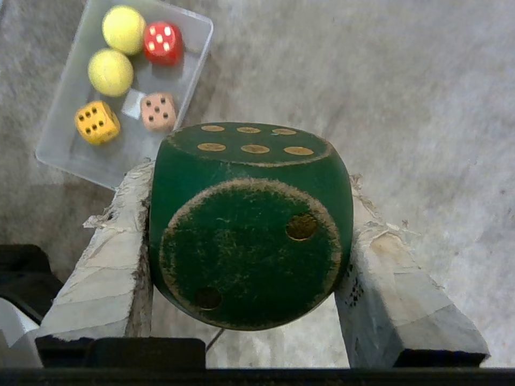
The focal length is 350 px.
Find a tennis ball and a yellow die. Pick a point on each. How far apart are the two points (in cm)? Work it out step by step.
Tennis ball: at (109, 68), depth: about 49.9 cm
Yellow die: at (97, 124), depth: about 51.0 cm
Gap in the image plane: about 8.0 cm
Depth gap = 51.0 - 49.9 = 1.1 cm
Total distance = sqrt(gap in the image plane^2 + depth gap^2) = sqrt(8.0^2 + 1.1^2) = 8.1 cm
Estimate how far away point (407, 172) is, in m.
0.538
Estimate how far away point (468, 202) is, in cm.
53.9
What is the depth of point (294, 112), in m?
0.545
